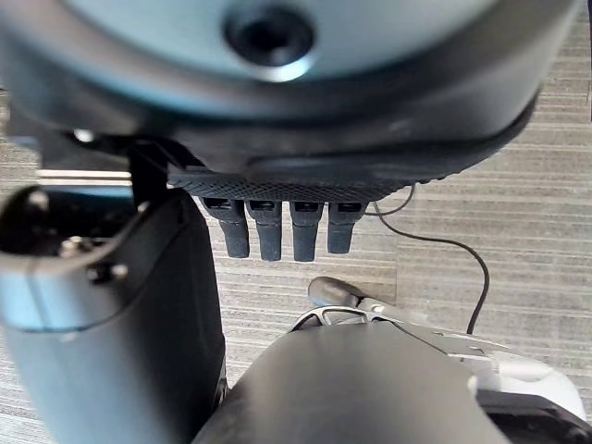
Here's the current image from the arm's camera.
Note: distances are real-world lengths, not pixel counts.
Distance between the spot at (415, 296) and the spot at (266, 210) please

58.6 cm

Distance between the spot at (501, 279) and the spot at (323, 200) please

65.9 cm

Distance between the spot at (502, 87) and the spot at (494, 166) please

69.1 cm

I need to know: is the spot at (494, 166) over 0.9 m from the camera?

no

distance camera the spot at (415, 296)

61.6 cm

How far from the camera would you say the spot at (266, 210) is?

12.3 cm

